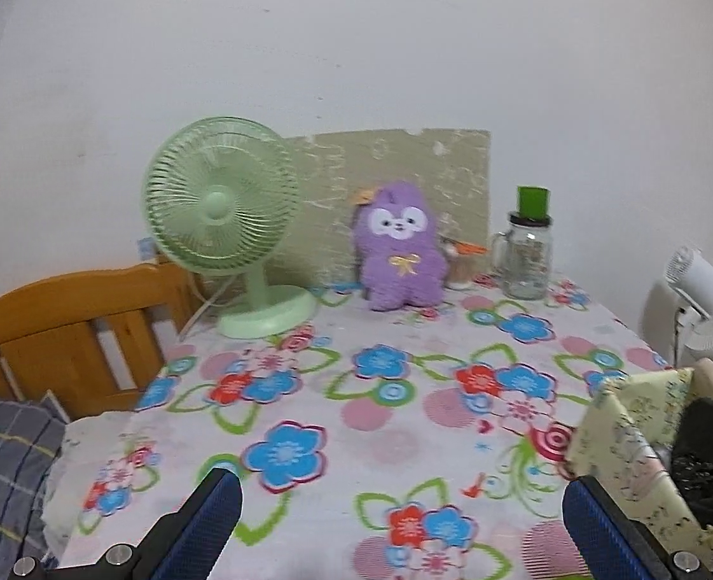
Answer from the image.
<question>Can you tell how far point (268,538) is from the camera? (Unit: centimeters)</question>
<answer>about 25.2cm</answer>
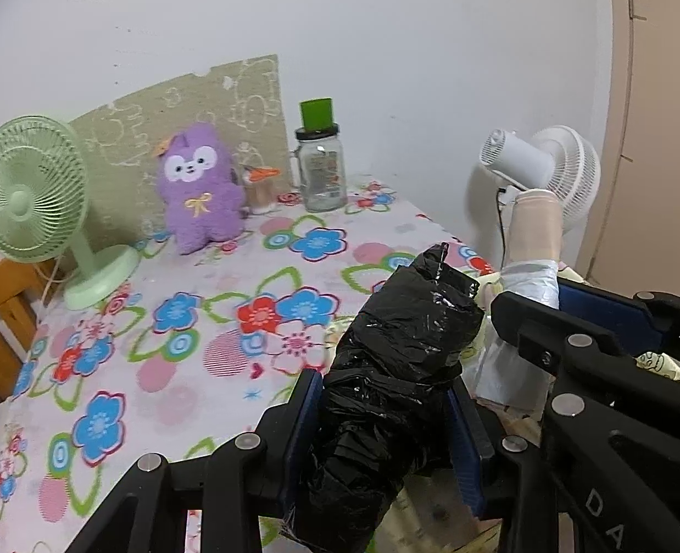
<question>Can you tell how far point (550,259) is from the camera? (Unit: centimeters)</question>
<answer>about 11.1cm</answer>
